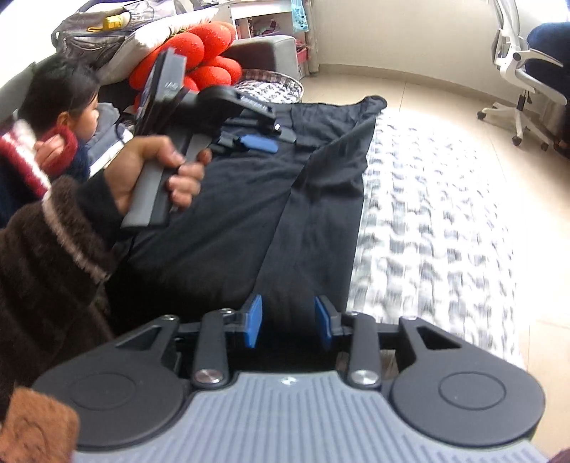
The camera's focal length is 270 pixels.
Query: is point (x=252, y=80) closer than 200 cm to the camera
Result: Yes.
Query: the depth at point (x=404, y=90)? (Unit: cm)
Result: Roughly 161.1 cm.
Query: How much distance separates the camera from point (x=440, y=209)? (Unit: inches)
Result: Roughly 10.9 in.
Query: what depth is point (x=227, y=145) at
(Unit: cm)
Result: Roughly 29.1 cm.
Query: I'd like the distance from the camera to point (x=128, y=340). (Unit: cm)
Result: Roughly 6.8 cm.
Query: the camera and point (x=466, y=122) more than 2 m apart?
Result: No.
